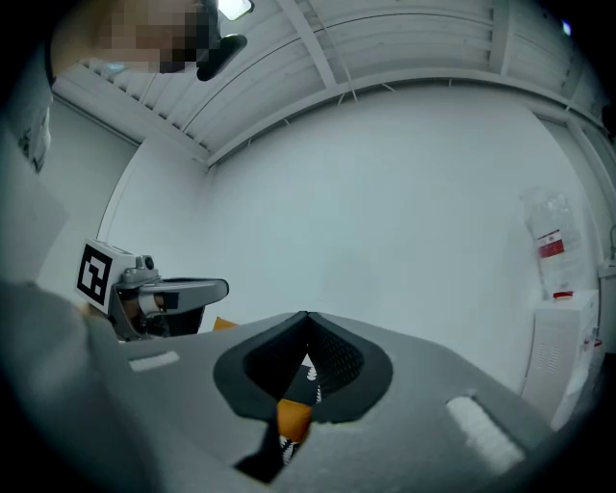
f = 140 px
The scene depth at the point at (211, 168) is 167.8 centimetres.
The range from the camera to the point at (414, 154) is 65.6 centimetres.
From where the picture was taken, the point at (378, 247) is about 64.7 centimetres away.
Between the point at (426, 168) and the point at (192, 142), the one that comes first in depth is the point at (426, 168).
Along the camera's viewing axis, the point at (364, 276) is 64.4 centimetres out.
